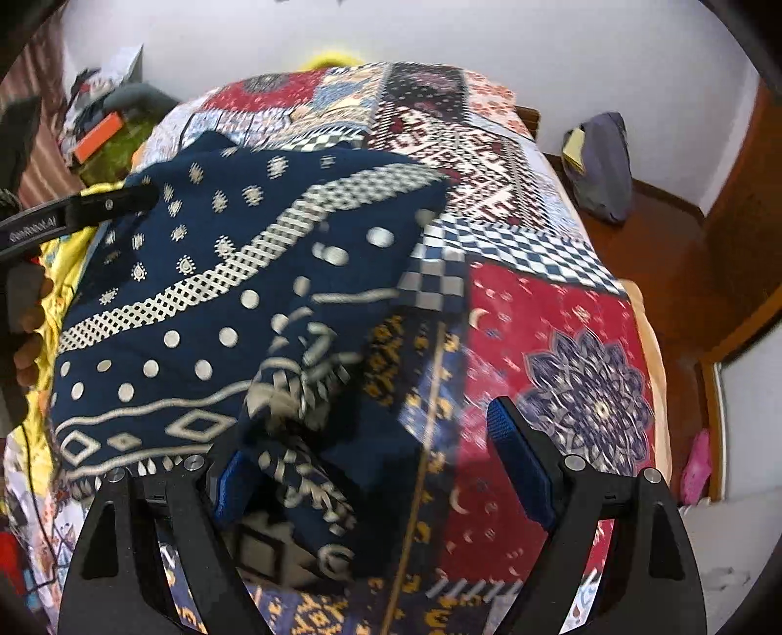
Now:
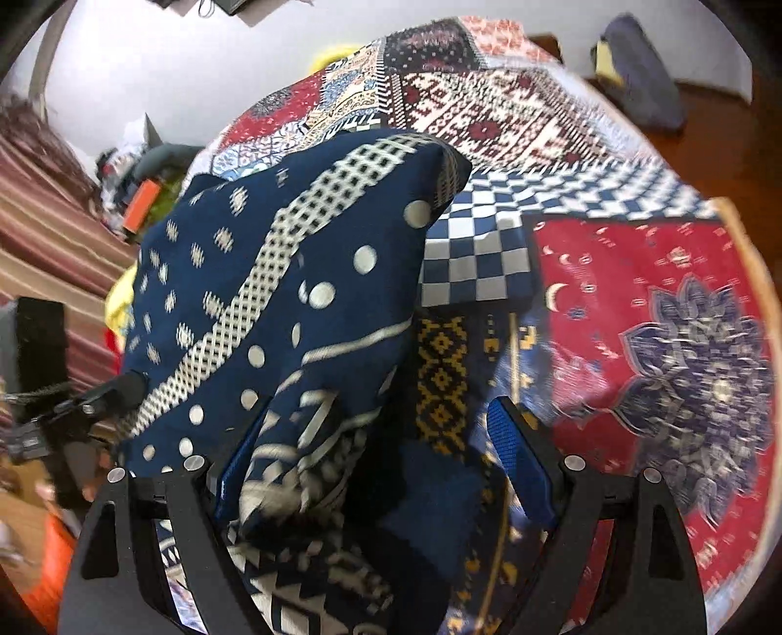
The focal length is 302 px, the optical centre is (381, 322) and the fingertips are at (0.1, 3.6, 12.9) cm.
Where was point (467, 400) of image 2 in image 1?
[395, 382]
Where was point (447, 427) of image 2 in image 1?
[378, 400]
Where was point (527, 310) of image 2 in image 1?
[454, 323]
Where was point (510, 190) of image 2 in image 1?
[457, 232]
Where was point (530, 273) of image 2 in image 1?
[462, 297]
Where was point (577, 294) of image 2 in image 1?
[496, 321]
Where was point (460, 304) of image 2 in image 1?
[402, 306]
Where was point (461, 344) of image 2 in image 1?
[397, 337]
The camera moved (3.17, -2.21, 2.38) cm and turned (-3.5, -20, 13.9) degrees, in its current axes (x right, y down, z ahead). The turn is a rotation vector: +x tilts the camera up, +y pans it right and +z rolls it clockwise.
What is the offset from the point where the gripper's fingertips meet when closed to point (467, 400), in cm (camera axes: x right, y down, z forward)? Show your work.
Same point in image 1: (395, 382)
Lens distortion: small
Without the rotation = (395, 382) rotated by (3.5, 20, -13.9) degrees = (519, 348)
Disparity in x = 519 - 467 = 52 px
Pixels from centre = 519 - 381 = 138 px
Depth = (focal length · move right - pixels from centre · move ahead) / disparity = (302 · 3.17 - 138 · 2.38) / 52 = (957.34 - 328.44) / 52 = 628.9 / 52 = 12.1 cm
Right of the camera ≈ 3.6 cm
Down from the camera ≈ 3.3 cm
From the fingertips = (right, down, depth) - fingertips = (3.6, 3.3, 12.1) - (0.1, 3.6, 12.9) = (3.5, -0.3, -0.8) cm
Would the fingertips close on that exact spot? maybe
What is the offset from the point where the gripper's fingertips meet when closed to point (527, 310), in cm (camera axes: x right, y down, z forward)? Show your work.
Same point in image 1: (454, 323)
Lens distortion: too large to triangulate
Depth ≈ 13.0 cm
Right of the camera ≈ 6.9 cm
Down from the camera ≈ -0.6 cm
From the fingertips = (right, down, depth) - fingertips = (6.9, -0.6, 13.0) - (0.1, 3.6, 12.9) = (6.8, -4.2, 0.1) cm
Would the fingertips close on that exact spot? no
